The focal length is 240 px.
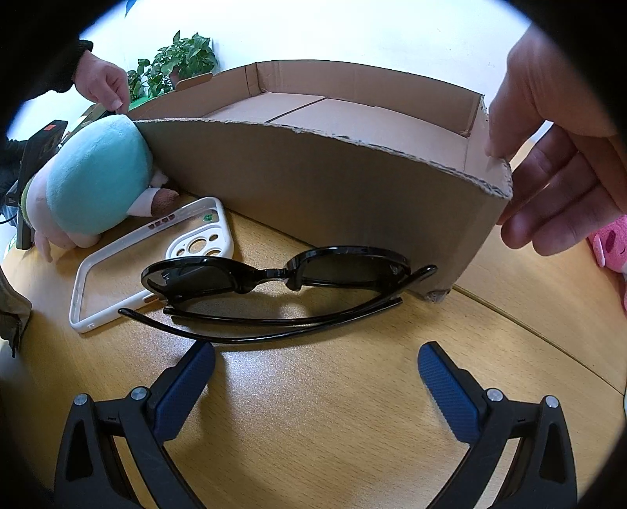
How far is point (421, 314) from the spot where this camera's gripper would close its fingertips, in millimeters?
63

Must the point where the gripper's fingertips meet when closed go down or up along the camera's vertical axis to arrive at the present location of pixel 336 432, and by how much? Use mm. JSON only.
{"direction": "down", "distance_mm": 40}

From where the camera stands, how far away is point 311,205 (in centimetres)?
12.2

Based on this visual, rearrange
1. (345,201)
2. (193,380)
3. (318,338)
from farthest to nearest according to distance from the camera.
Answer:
(318,338)
(345,201)
(193,380)

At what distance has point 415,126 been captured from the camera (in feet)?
0.983

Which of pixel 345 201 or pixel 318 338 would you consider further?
pixel 318 338

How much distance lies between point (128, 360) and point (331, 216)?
0.154 meters

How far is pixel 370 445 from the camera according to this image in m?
0.091

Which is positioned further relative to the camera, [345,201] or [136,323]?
[136,323]

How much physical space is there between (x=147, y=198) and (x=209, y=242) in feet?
0.268

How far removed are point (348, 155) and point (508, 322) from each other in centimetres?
15.0

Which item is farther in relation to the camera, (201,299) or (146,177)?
(146,177)

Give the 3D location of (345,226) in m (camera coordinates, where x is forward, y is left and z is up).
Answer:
(0.121, -0.015, 0.023)

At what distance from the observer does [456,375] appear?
0.076 m

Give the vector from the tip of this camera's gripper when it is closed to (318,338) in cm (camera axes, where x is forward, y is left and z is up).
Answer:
(-0.4, 0.0, 0.1)

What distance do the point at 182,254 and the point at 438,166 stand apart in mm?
169

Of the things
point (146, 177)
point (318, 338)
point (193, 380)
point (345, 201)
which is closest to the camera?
point (193, 380)

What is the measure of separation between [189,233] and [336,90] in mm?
392

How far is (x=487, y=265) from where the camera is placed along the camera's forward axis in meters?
0.152

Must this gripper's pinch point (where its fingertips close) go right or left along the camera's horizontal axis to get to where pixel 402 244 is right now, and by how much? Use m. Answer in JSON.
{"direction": "right", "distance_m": 0.039}

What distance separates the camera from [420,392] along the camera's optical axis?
0.105m

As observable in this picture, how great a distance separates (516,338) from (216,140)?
22.9cm

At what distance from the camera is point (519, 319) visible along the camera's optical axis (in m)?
0.124

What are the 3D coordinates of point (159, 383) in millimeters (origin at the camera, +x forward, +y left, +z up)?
(69, 59, -43)

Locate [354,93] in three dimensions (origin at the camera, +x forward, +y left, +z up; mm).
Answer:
(348, -71, 325)

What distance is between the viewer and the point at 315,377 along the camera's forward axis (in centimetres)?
11.3

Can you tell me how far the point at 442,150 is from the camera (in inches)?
9.97
